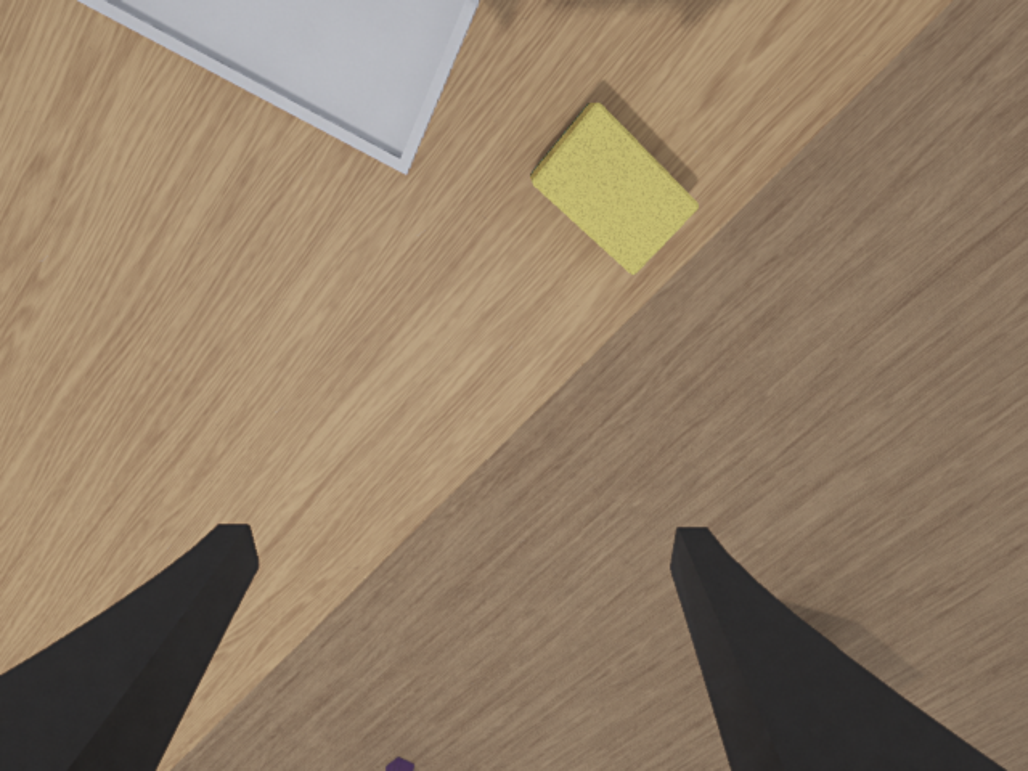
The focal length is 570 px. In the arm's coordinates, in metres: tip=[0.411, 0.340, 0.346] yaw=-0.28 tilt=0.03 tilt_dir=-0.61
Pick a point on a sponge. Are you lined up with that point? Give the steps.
Sponge: pixel (612, 188)
Where the gripper would land: (485, 233)
Error right in the picture ≈ 0.081 m
Error up in the picture ≈ 0.035 m
Picture right, in the arm's axes = (cos(yaw), sin(yaw)) = (cos(-0.28), sin(-0.28)) = (0.961, -0.276)
Picture up, in the arm's axes = (-sin(yaw), cos(yaw)) = (0.276, 0.961)
Move = error right × picture right + error up × picture up = 0.081 × (0.961, -0.276) + 0.035 × (0.276, 0.961) = (0.088, 0.011) m
Target = tip + move = (0.411, 0.340) + (0.088, 0.011) = (0.499, 0.351) m
Length of the move = √(0.088² + 0.011²) = 0.089 m
Lined up (within 0.02 m)? 0.089 ≥ 0.02, so no
